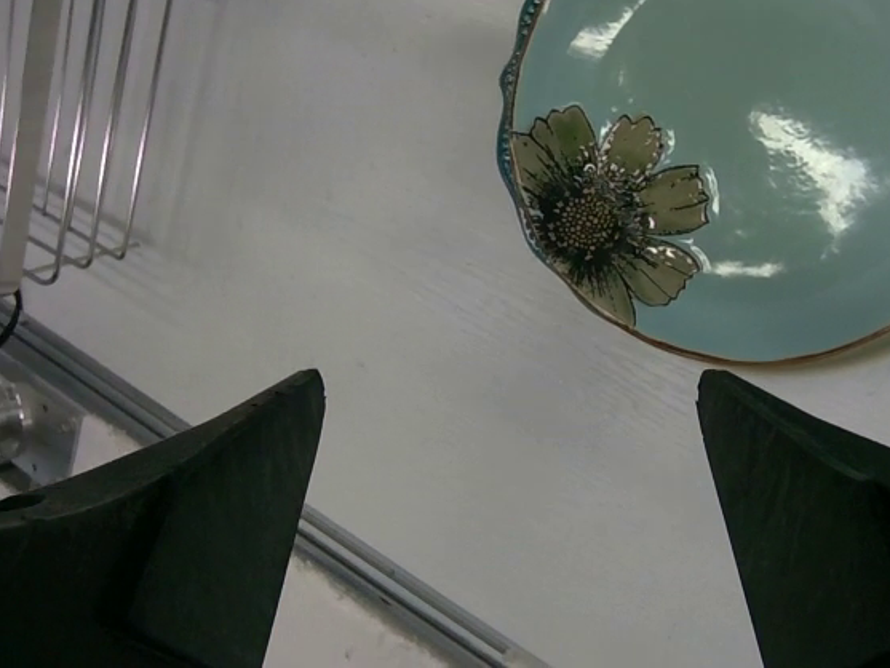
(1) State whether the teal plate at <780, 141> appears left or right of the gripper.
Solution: Right.
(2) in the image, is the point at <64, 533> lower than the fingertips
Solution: Yes.
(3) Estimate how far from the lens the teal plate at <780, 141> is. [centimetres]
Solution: Approximately 25.1cm.
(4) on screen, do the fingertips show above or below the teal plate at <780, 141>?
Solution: Below.
